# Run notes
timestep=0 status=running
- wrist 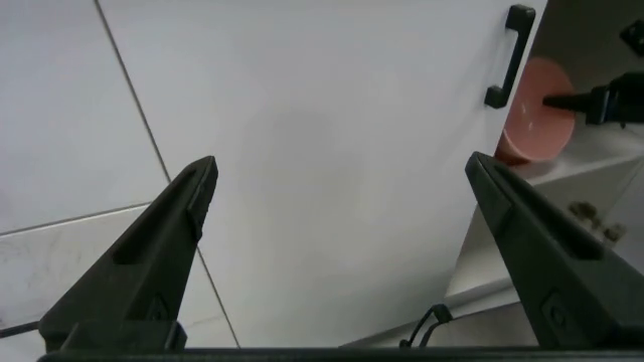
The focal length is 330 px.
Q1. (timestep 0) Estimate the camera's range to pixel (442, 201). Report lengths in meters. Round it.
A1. The picture puts pixel (442, 201) at a depth of 0.45 meters.

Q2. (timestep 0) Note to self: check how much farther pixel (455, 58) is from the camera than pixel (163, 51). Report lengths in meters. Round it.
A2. The range offset of pixel (455, 58) beyond pixel (163, 51) is 0.08 meters.

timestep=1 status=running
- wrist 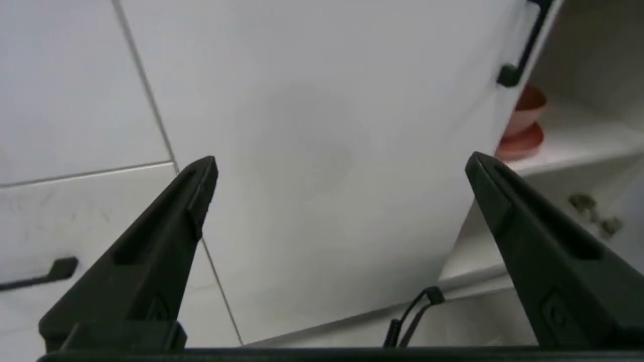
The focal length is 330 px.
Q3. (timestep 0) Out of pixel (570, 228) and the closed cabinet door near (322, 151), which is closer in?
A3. Comparing pixel (570, 228) and the closed cabinet door near (322, 151), the smaller distance from the camera belongs to pixel (570, 228).

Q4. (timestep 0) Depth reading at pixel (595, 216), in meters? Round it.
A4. Pixel (595, 216) appears at a camera distance of 0.68 meters.

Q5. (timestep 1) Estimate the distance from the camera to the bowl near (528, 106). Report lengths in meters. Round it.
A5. The picture puts the bowl near (528, 106) at a depth of 0.54 meters.

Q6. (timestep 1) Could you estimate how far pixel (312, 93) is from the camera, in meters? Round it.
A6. In camera coordinates, pixel (312, 93) has a depth of 0.30 meters.

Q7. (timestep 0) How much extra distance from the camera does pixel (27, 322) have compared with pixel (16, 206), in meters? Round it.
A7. Taking pixel (16, 206) as the reference, pixel (27, 322) is farther away by 0.08 meters.

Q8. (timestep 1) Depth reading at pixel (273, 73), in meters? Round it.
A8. Pixel (273, 73) lies at roughly 0.27 meters from the camera.

